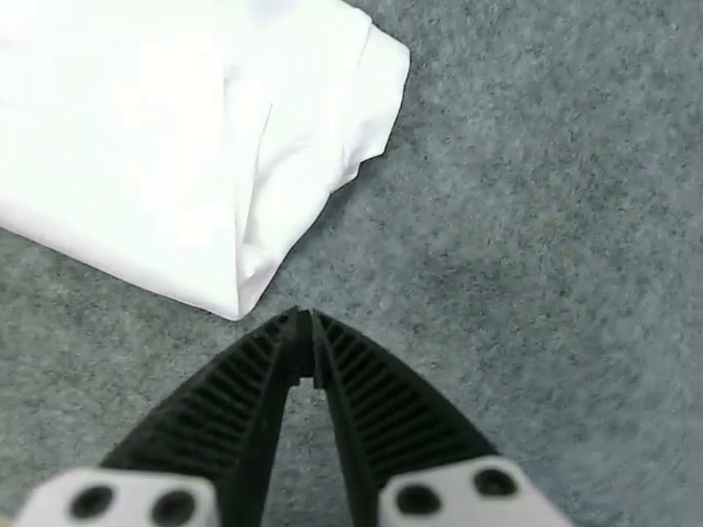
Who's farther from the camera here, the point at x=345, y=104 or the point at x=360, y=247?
point at x=360, y=247
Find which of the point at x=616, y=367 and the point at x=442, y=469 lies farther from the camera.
point at x=616, y=367
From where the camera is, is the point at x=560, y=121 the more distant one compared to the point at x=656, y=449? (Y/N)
N
